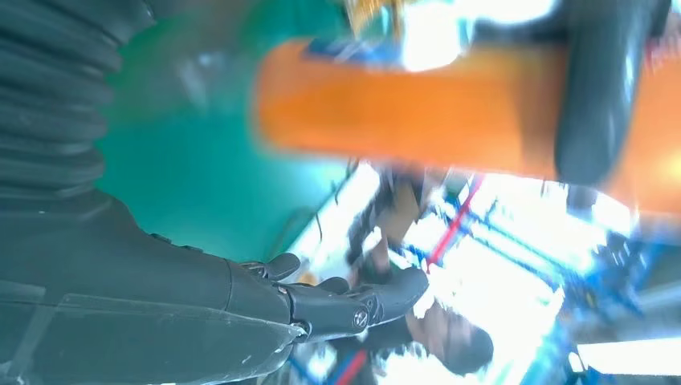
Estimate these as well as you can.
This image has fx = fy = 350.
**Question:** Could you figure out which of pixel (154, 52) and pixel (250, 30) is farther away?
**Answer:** In this photo, of pixel (154, 52) and pixel (250, 30), the more distant one is pixel (250, 30).

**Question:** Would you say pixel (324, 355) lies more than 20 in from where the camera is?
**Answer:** yes

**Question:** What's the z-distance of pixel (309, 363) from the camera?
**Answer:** Looking through the camera, pixel (309, 363) is about 36 in away.

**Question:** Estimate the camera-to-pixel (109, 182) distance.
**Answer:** The camera is separated from pixel (109, 182) by 15 in.

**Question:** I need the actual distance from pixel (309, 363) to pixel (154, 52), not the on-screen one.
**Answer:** A straight line from pixel (309, 363) to pixel (154, 52) would be 33 in long.

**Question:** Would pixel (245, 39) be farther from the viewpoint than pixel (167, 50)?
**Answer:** yes

